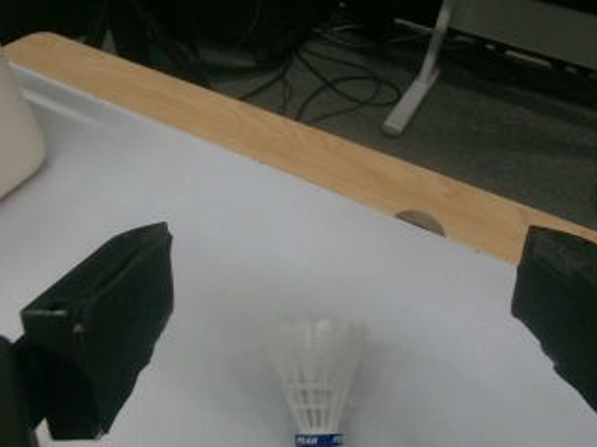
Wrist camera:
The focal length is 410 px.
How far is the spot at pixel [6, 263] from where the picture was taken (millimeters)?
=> 293 mm.
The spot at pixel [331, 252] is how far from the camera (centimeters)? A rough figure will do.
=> About 32 cm.
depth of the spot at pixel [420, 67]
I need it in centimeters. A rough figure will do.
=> Around 173 cm.
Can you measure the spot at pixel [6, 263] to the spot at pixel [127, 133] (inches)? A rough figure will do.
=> Straight line: 6 in.
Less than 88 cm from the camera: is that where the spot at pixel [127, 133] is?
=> Yep
